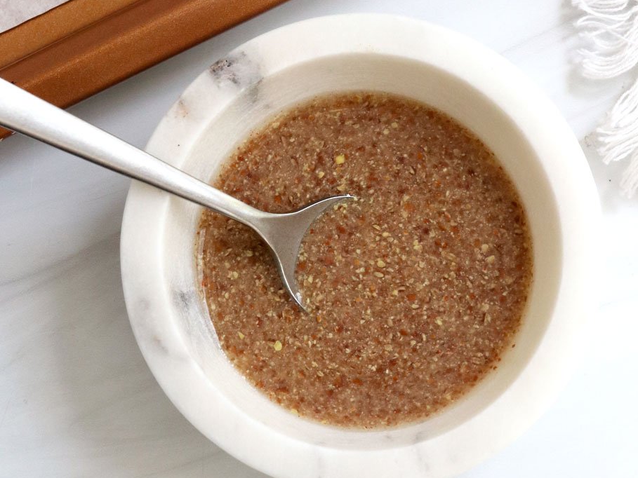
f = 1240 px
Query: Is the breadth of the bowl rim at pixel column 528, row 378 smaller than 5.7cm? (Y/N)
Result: N
